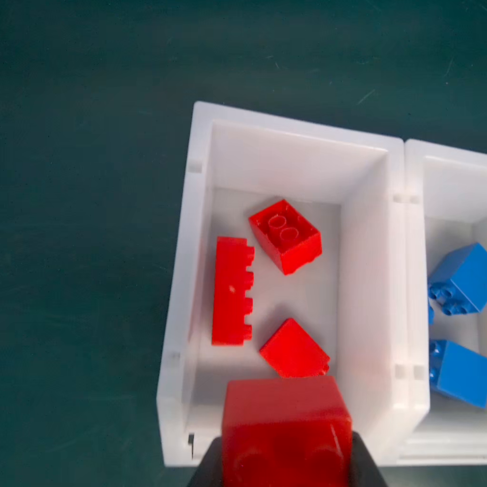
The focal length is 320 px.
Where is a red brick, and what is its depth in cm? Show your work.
Pixel: (284, 413)
Edges: (222, 448), (350, 448)
Apparent size = 350 - 222 = 128 px
True size ≈ 2.9 cm
Distance from the camera = focal length × true size / apparent size = 320 × 2.9 / 128 = 7.2 cm
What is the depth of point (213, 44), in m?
0.263
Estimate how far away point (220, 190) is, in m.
0.238
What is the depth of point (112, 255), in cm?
21.9
